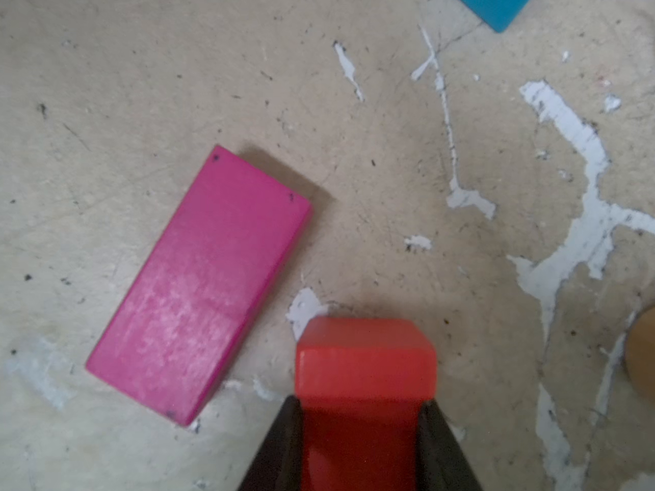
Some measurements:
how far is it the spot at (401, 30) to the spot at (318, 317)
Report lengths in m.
0.087
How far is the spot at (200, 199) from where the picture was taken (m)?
0.089
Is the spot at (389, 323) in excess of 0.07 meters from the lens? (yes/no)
yes
